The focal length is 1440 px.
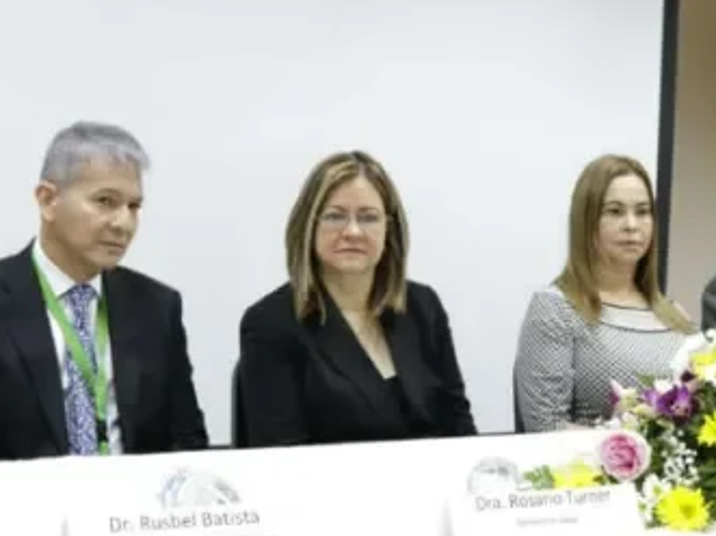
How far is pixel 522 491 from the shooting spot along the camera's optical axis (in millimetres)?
1699

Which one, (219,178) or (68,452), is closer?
(68,452)

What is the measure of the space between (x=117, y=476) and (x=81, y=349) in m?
0.69

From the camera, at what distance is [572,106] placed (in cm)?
453

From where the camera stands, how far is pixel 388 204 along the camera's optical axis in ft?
9.24

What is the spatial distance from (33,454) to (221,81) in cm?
177

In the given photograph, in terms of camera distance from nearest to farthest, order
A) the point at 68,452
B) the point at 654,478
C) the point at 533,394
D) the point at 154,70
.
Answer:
1. the point at 654,478
2. the point at 68,452
3. the point at 533,394
4. the point at 154,70

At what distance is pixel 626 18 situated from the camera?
4.60 m

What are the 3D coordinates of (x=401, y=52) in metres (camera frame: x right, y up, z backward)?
(0.13, 0.64, -4.26)

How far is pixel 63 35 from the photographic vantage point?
380 cm

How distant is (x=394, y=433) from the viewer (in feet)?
9.00

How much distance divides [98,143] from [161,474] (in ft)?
2.72

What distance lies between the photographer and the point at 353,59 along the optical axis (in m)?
4.20

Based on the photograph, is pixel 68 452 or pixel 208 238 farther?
pixel 208 238

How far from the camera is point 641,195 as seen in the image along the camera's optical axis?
3040 millimetres

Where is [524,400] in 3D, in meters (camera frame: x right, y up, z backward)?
(0.35, -0.28, -3.00)

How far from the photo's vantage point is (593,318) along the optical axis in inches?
118

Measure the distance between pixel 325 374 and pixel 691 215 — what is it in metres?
3.11

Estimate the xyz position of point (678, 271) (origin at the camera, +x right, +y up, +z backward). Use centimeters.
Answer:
(122, -1, -548)

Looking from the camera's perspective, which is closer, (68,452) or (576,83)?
(68,452)

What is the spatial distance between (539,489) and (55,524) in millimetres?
567

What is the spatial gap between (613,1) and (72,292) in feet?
8.35

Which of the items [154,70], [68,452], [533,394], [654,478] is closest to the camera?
[654,478]
